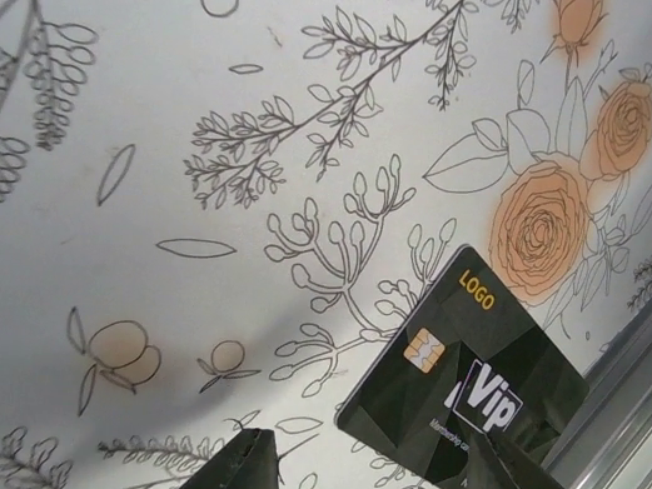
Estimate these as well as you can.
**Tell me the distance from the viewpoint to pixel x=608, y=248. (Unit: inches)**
6.3

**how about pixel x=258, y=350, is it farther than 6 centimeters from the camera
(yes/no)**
yes

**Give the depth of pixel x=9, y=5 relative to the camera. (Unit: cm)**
7.8

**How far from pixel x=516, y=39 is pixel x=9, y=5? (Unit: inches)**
3.9

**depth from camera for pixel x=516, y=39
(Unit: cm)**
12.2

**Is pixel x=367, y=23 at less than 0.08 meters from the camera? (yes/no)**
no

